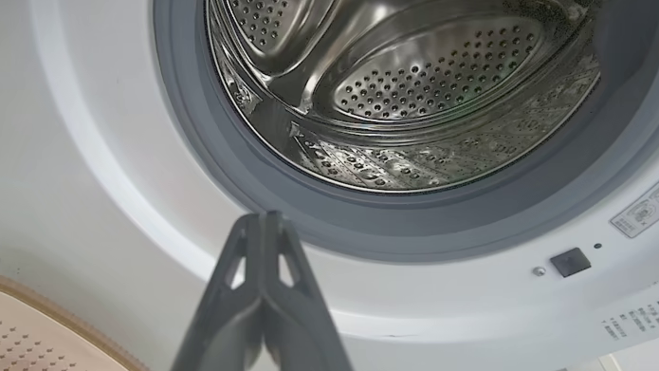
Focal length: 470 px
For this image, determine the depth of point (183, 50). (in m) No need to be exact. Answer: About 0.32 m.
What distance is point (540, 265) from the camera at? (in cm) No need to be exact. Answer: About 39 cm.
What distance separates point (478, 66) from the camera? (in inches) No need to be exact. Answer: About 28 in.
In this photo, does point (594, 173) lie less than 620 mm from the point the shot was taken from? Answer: Yes.
